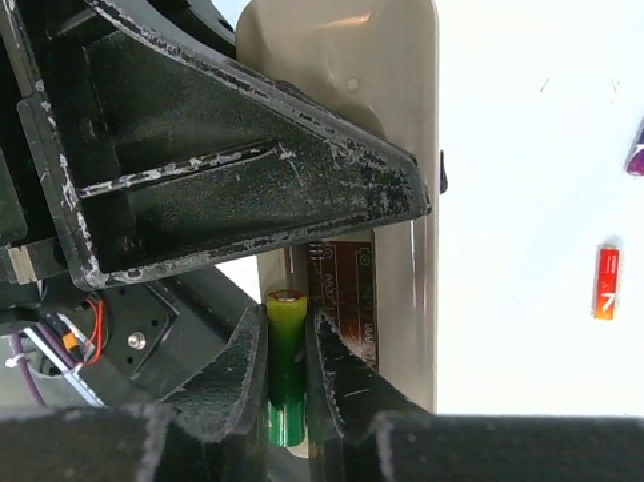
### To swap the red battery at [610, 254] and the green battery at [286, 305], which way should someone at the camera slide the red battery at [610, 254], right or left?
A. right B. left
B.

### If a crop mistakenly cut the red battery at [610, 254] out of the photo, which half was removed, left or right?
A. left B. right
B.

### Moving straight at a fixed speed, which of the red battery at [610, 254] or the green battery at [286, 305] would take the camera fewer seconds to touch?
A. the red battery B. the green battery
B.

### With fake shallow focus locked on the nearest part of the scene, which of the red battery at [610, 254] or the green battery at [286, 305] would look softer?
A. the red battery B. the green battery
A.

